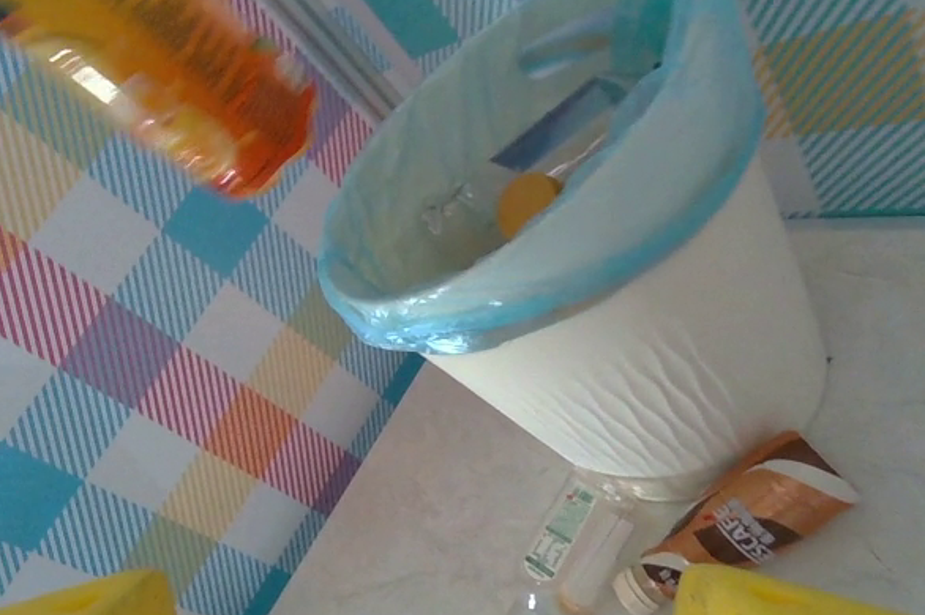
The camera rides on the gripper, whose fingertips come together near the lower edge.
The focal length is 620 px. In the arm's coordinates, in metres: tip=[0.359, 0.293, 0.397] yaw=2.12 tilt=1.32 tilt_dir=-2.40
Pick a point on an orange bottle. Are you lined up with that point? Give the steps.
Orange bottle: at (168, 73)
Going straight down, the gripper lands: below the picture
Error right in the picture ≈ -0.054 m
Error up in the picture ≈ 0.172 m
Picture right, in the arm's axes = (cos(yaw), sin(yaw)) = (cos(2.12), sin(2.12)) = (-0.522, 0.853)
Picture up, in the arm's axes = (-sin(yaw), cos(yaw)) = (-0.853, -0.522)
Move = error right × picture right + error up × picture up = -0.054 × (-0.522, 0.853) + 0.172 × (-0.853, -0.522) = (-0.119, -0.136) m
New position = tip + move = (0.359, 0.293) + (-0.119, -0.136) = (0.240, 0.157) m
Length of the move = √((-0.119)² + (-0.136)²) = 0.181 m
Lined up (within 0.02 m)? 0.181 ≥ 0.02, so no
